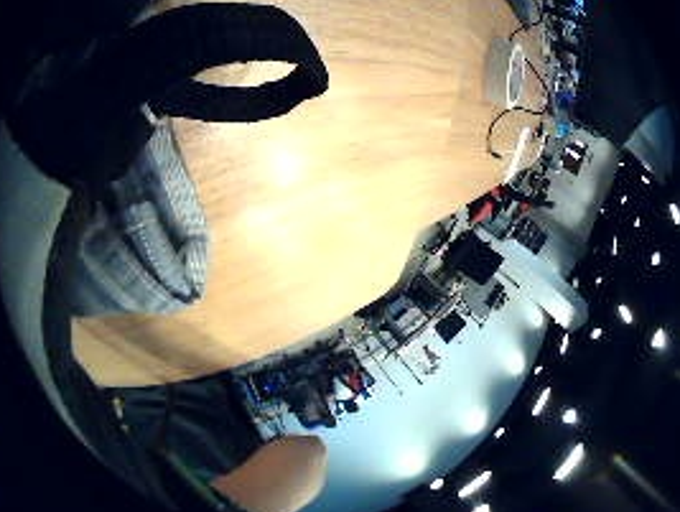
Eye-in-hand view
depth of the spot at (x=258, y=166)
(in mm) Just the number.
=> 169
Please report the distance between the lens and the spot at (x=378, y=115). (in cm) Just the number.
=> 18.5
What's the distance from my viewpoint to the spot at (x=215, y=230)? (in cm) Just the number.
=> 18.9
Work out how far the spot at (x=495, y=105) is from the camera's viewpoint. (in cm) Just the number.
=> 29.1
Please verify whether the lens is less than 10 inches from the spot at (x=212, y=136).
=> yes
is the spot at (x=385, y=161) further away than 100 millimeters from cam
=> yes
